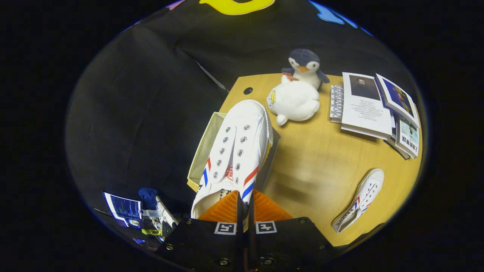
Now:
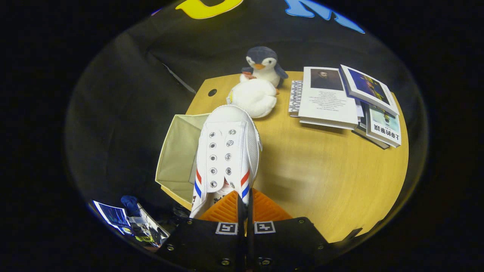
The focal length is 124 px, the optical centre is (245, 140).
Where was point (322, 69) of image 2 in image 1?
[359, 76]
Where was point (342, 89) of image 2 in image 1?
[379, 99]
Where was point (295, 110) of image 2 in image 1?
[336, 116]
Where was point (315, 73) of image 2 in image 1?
[354, 80]
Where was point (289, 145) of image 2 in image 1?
[328, 151]
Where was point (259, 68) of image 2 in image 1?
[303, 71]
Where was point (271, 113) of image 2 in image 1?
[312, 117]
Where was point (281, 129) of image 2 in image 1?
[320, 134]
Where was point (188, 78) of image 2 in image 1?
[219, 75]
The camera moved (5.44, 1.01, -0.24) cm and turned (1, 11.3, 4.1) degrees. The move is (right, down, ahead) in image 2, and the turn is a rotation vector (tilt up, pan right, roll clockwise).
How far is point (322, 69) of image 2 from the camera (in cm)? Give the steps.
In image 1: (359, 76)
Lens distortion: too large to triangulate
Depth ≈ 31.4 cm
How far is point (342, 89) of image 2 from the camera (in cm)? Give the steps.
In image 1: (379, 99)
Lens distortion: too large to triangulate
Depth ≈ 25.4 cm
